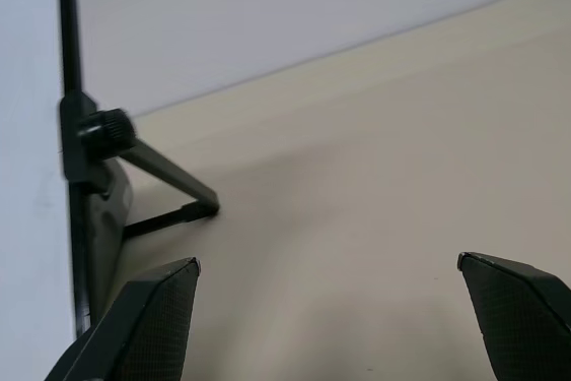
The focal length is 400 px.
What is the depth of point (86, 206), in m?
0.124
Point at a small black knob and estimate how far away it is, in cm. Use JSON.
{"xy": [105, 133], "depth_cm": 11.9}
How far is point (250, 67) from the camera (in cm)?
43.7
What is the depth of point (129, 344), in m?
0.063
